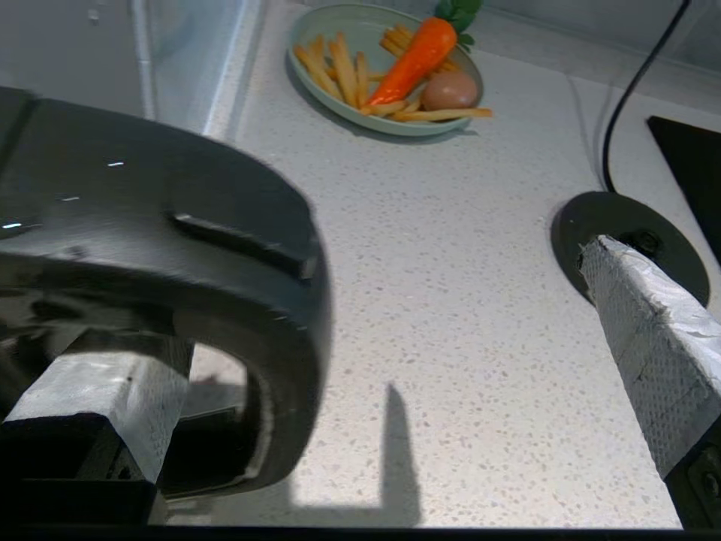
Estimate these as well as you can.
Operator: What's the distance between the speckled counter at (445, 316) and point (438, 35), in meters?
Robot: It's about 0.316 m.
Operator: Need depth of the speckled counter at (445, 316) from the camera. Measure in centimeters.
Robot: It's 35.7 cm away.
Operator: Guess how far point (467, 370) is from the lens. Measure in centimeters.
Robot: 33.5 cm, roughly.
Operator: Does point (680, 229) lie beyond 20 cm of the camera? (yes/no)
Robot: yes
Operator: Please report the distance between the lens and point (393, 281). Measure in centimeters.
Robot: About 36.4 cm from the camera.
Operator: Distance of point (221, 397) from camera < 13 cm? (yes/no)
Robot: no
